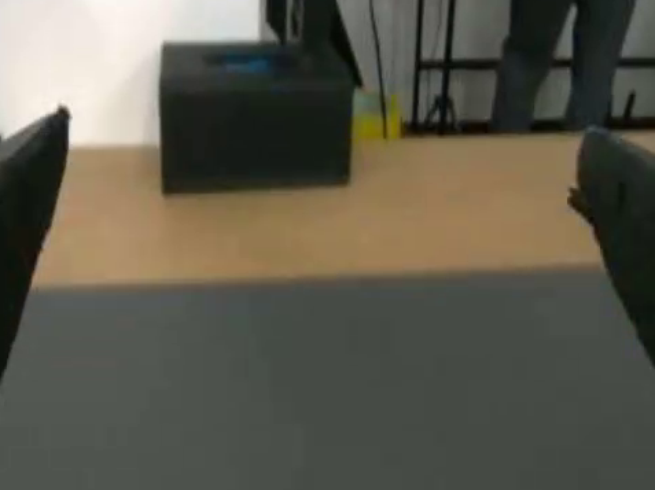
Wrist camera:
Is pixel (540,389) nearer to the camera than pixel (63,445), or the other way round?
pixel (63,445)
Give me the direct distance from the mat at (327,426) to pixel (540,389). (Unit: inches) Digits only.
6.1
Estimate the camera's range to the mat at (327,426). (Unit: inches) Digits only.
17.6
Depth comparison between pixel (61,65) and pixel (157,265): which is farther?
pixel (61,65)
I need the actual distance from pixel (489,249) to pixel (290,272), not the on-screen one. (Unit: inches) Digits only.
7.4
